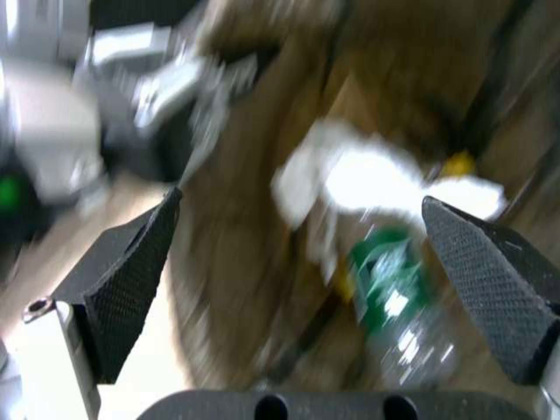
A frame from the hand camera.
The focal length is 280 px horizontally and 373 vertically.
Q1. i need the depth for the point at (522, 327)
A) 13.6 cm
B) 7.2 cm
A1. B) 7.2 cm

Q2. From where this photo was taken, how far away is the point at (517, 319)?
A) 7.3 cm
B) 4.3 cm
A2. A) 7.3 cm

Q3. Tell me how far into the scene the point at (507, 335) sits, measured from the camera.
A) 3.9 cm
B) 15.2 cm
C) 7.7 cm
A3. C) 7.7 cm

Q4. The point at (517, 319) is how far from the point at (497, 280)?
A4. 0.9 cm

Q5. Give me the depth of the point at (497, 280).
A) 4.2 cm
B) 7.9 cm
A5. B) 7.9 cm

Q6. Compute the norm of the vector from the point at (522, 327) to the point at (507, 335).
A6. 0.6 cm

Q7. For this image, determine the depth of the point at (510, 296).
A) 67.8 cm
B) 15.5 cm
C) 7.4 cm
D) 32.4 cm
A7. C) 7.4 cm

